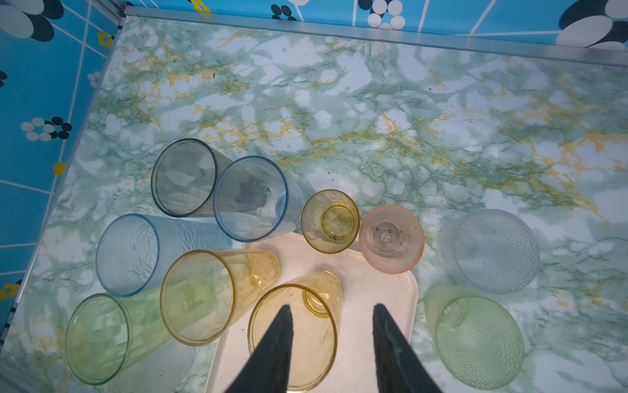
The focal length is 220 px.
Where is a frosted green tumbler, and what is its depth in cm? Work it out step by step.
Position in the image: (474, 329)
Endpoints: (436, 347), (515, 321)
Apparent size = sqrt((515 - 436)^2 + (347 - 321)^2) = 83 px
Actual size ≈ 7.6 cm
Depth = focal length * actual size / apparent size = 220 * 7.6 / 83 = 20.1 cm
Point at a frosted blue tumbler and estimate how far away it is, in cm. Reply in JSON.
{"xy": [142, 243], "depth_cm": 29.4}
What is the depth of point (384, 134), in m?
0.354
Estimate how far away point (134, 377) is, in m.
0.282
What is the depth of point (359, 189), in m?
0.349
